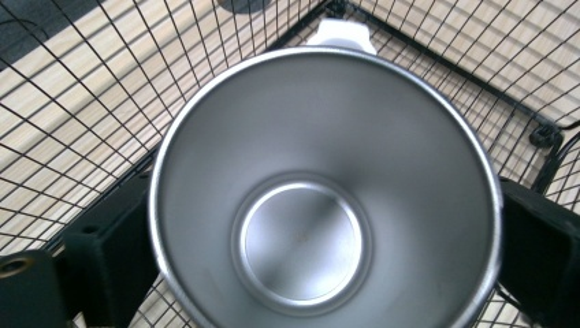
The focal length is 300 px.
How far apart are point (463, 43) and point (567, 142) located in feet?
0.342

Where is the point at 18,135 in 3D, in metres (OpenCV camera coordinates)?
(-0.186, -0.019, 0.202)

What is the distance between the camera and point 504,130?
0.210 metres

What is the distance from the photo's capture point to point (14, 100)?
21.2cm

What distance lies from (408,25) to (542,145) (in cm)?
13.6

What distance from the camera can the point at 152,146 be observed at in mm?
196

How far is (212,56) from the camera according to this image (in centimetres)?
23.0

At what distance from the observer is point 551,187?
7.73 inches

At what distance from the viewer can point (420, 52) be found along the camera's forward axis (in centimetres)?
23.5

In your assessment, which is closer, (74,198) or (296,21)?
(74,198)

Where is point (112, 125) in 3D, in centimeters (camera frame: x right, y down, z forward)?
(-12.3, -2.7, 20.5)

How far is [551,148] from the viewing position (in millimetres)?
203

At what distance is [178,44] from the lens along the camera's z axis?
23.5cm

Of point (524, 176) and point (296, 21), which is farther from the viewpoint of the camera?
point (296, 21)

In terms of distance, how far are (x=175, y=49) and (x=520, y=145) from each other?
26.4 centimetres

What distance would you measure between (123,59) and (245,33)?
97mm
